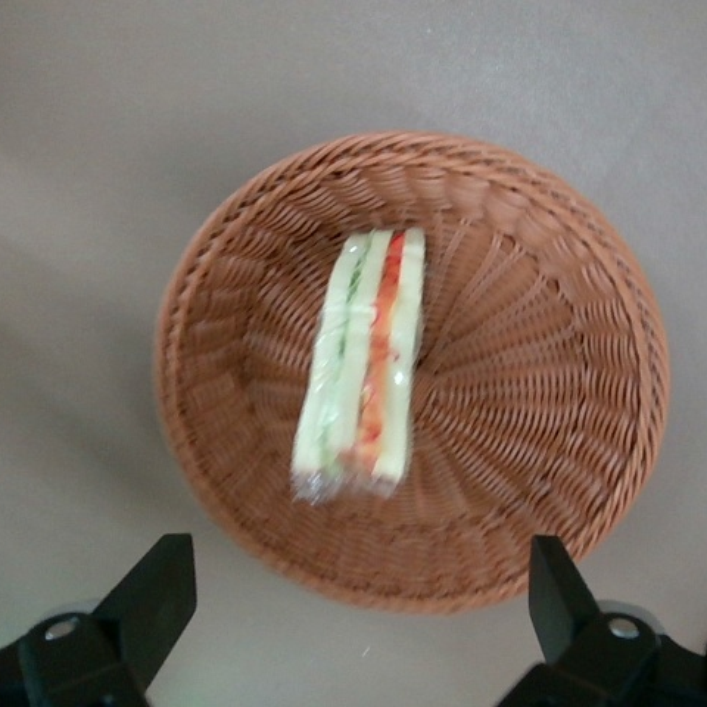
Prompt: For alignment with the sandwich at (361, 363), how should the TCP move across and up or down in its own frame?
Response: Left 1.0 cm and up 3.2 cm.

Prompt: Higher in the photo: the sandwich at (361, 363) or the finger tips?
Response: The sandwich at (361, 363).

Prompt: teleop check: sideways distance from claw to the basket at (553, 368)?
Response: Right 10.2 cm.

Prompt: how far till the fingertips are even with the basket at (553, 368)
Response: ~19.4 cm.

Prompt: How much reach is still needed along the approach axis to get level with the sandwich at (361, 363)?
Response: ~12.0 cm.

